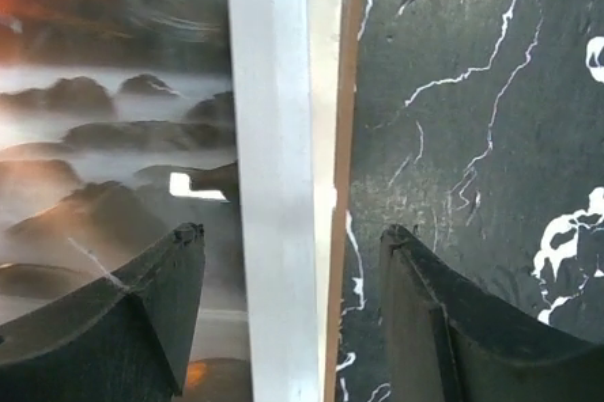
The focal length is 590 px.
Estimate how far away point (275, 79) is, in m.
0.198
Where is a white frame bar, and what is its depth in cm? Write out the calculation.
Position in the image: (283, 283)
Edge pixels: (240, 162), (312, 160)
Apparent size = √((312 − 240)² + (162 − 160)²) = 72 px
Real size ≈ 2.5 cm
Distance from the camera = focal length × real size ÷ apparent size = 590 × 2.5 ÷ 72 = 20.5 cm
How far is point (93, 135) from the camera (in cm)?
20.3
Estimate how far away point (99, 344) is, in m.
0.077
